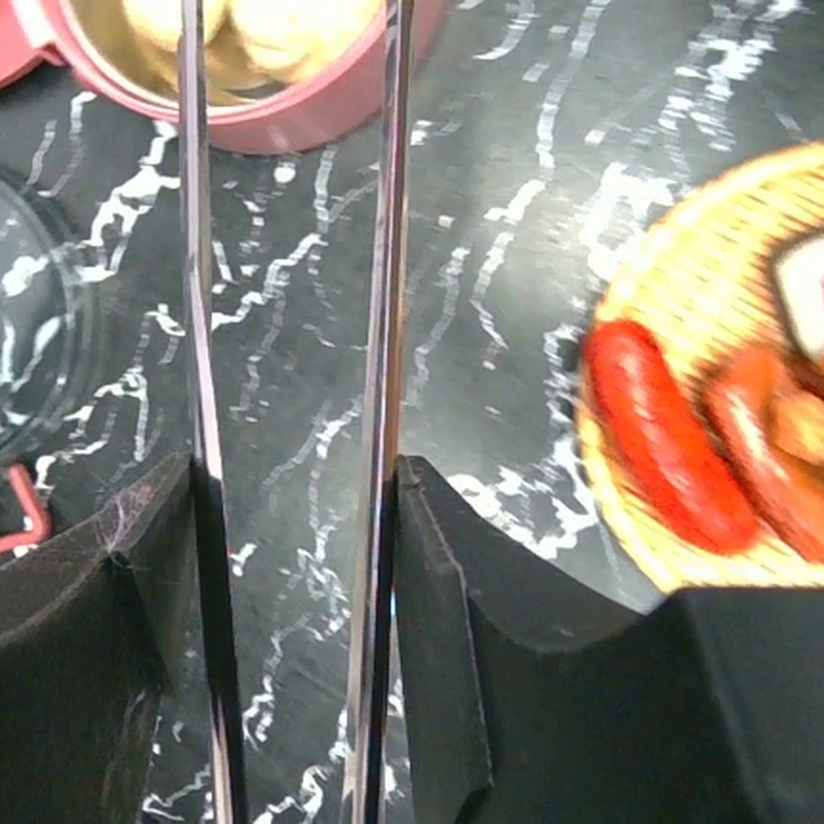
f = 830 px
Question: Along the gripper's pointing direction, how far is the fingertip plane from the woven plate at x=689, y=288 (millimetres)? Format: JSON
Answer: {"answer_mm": 127}

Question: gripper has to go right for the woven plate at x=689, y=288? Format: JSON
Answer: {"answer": true}

